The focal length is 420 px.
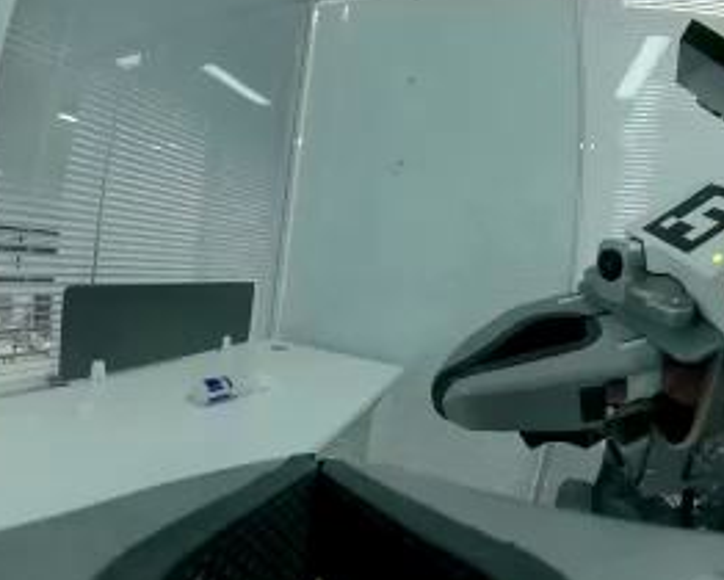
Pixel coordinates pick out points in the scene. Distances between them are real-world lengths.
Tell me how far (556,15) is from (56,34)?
5.155ft

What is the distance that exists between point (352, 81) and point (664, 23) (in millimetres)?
1192

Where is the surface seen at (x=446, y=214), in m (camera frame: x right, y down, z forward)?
(0.296, -0.263, 1.435)

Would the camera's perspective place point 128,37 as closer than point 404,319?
Yes

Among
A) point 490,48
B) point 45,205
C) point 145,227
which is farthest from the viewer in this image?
point 490,48

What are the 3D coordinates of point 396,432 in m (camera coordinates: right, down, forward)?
(0.131, 0.522, 1.504)

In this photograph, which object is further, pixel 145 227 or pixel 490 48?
pixel 490 48

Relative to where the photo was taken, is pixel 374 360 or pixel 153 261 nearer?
pixel 153 261

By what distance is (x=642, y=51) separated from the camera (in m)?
1.21

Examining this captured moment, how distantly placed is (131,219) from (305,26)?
1175mm

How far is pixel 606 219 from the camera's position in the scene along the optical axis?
127.9 centimetres

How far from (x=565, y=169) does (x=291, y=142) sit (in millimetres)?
1018

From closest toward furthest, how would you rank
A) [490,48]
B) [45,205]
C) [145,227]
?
[45,205] → [145,227] → [490,48]

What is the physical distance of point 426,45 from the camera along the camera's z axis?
4.685 ft

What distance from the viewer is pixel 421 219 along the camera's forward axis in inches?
57.50

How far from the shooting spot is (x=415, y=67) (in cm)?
144.4

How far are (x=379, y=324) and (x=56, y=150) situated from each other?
1.15 m

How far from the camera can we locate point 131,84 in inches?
33.52

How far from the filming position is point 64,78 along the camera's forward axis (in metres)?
0.69

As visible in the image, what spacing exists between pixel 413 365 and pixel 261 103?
108.3 centimetres

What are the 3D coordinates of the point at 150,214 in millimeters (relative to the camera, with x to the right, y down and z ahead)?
(-546, -195, 984)

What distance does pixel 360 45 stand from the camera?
1.50 meters

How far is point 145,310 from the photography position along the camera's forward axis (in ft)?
3.21
